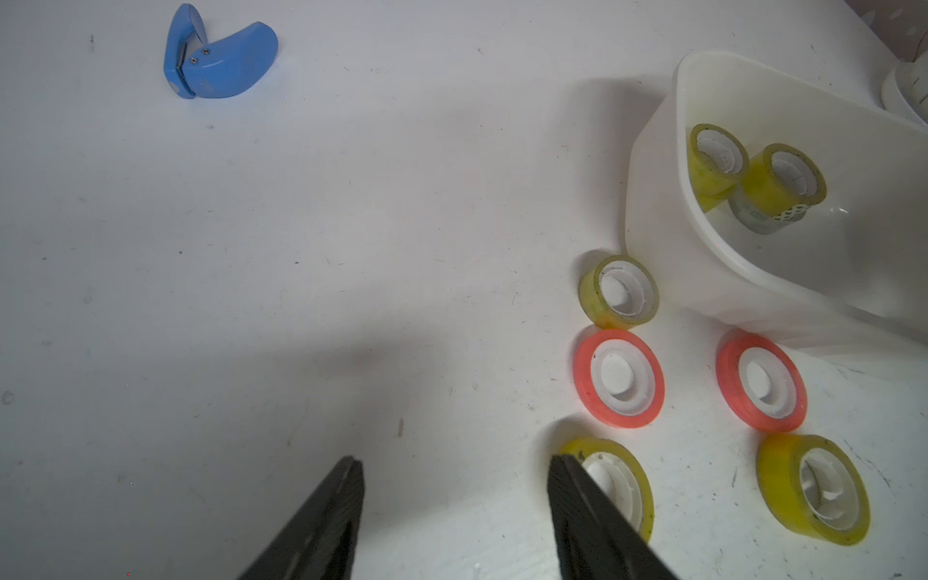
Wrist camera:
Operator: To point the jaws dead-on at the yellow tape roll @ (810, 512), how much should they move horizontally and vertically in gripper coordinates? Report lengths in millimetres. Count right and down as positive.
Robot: (+181, +86)
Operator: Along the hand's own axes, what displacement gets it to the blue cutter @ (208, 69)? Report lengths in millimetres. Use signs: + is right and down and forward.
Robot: (-150, -108, +166)
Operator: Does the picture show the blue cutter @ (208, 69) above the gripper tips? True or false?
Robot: True.
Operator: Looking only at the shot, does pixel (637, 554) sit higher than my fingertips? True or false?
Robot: False.
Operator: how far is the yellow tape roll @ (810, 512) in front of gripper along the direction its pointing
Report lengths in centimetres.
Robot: 3.7
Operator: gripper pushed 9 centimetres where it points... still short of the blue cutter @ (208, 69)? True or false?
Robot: True.
